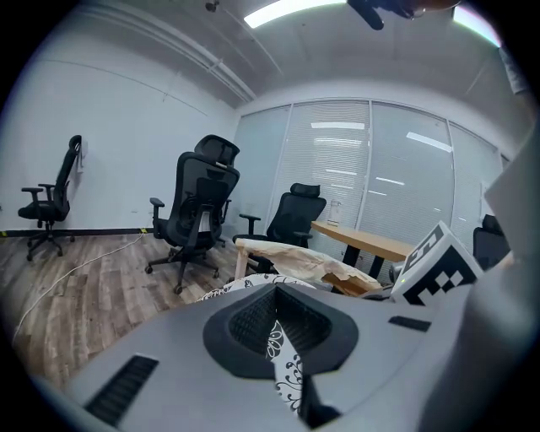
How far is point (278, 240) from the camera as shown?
52.83 inches

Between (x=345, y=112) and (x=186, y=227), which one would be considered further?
(x=345, y=112)

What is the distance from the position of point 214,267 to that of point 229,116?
2.666 m

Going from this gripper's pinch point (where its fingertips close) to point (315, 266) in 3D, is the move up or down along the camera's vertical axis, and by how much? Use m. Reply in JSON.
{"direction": "down", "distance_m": 0.056}

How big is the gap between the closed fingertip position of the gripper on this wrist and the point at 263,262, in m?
0.749

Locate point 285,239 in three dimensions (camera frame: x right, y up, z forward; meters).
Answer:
(0.140, -0.213, 1.295)

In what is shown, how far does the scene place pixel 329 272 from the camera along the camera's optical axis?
0.257 meters

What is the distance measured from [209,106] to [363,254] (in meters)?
3.179

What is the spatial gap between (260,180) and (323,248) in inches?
48.89

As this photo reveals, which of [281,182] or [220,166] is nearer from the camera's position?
[220,166]

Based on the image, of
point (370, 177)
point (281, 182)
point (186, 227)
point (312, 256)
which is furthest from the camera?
point (281, 182)

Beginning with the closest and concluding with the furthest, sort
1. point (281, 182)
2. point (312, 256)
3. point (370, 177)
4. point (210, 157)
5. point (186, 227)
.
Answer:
point (312, 256) → point (210, 157) → point (186, 227) → point (370, 177) → point (281, 182)

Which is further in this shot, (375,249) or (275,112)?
(275,112)

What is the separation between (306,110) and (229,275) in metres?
2.297

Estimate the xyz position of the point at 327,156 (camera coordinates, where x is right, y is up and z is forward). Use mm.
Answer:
(649, 724, 1330)

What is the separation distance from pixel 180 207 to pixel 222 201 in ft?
1.111

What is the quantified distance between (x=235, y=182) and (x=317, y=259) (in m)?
0.937

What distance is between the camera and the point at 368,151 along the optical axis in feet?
3.604

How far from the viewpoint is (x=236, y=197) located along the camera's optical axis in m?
2.052

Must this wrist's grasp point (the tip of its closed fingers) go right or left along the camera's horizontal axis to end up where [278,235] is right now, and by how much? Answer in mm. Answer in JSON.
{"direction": "right", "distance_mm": 65}

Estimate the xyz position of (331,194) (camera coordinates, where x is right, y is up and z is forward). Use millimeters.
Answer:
(653, 266, 1322)

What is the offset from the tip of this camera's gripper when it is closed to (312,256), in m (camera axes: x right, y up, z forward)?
(0.088, -0.037, 0.176)

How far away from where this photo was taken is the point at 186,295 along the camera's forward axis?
0.768 meters

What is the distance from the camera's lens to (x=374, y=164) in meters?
1.083

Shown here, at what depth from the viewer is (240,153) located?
2.019 meters

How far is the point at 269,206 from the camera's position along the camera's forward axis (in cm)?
171.1

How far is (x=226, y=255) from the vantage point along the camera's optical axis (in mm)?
1631
